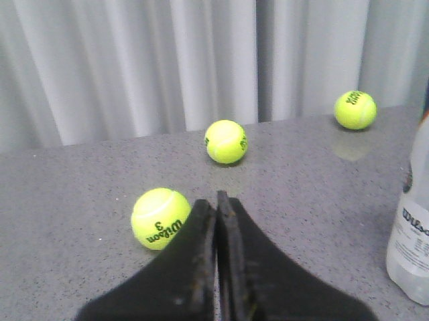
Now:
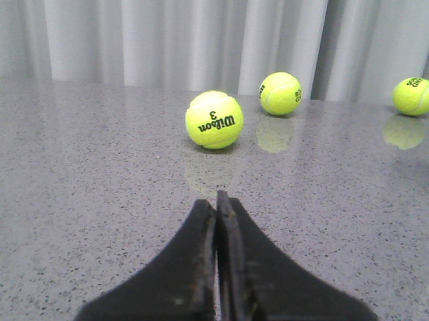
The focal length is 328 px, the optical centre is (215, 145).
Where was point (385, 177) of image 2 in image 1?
[337, 245]
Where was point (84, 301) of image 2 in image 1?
out of view
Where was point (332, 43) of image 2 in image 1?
[269, 65]
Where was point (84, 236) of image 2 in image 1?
out of view
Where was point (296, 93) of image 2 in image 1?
[241, 142]
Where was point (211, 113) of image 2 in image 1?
[157, 221]
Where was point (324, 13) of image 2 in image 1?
[254, 39]
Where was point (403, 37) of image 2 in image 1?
[336, 46]
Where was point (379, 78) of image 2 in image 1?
[320, 87]
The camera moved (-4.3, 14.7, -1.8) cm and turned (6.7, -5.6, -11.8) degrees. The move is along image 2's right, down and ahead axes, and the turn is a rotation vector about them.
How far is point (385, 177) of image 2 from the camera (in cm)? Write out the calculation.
Match in image 1: (337, 245)
Lens distortion: small
With the camera's turn undone = (337, 245) rotated by (-6.7, 5.6, 11.8) degrees = (352, 323)
Shift in y = 323 - 177 = 146 px
Pixels from centre = 323 - 145 = 178 px
Depth = (focal length * move down - pixels from centre * move ahead) / shift = (328 * 14.7 - 178 * (-1.8)) / 146 = (4821.6 - (-320.4)) / 146 = 5142 / 146 = 35.2 cm
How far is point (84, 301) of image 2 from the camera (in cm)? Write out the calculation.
Match in image 1: out of view, so can't triangulate
Depth ≈ 18.8 cm
